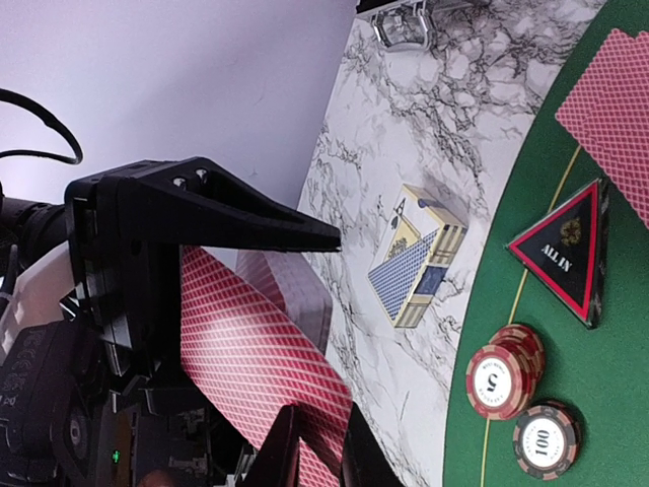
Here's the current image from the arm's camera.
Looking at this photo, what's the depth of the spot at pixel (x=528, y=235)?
15.6 centimeters
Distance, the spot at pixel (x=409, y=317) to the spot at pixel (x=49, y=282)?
22.6 centimeters
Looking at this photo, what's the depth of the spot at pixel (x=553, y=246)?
14.1 centimeters
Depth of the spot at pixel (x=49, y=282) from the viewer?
9.9 centimeters
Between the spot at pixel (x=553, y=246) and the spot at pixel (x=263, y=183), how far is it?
53.1 centimeters
